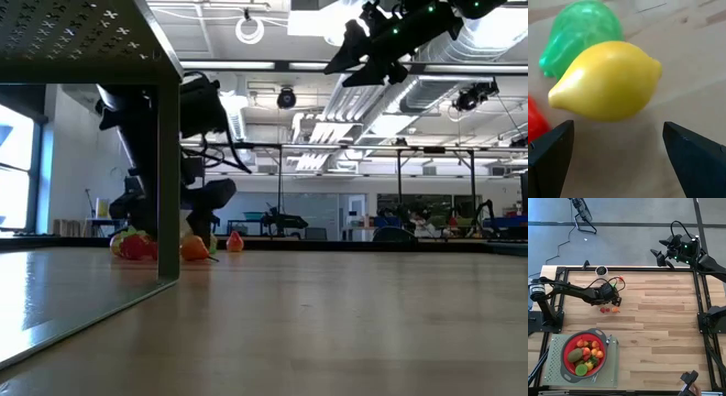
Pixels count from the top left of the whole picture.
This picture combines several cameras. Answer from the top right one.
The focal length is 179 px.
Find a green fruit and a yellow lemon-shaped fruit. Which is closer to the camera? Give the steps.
Green fruit: at (581, 33), depth: about 11.0 cm
Yellow lemon-shaped fruit: at (606, 80), depth: about 8.0 cm
Depths: 8.0 < 11.0
Closer to the camera: yellow lemon-shaped fruit
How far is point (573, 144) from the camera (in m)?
0.113
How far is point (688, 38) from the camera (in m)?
0.137
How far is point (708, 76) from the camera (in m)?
0.130
